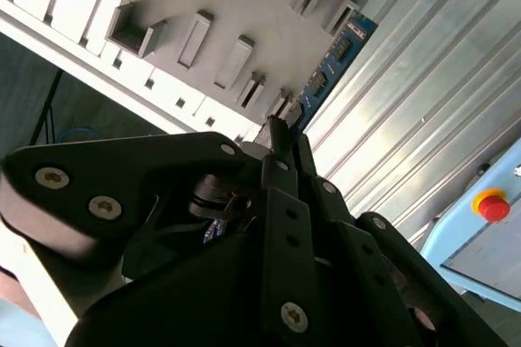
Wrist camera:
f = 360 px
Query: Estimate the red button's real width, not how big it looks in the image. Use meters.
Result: About 0.030 metres, judging by the image.
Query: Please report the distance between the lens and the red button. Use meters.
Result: It's about 0.394 metres away.
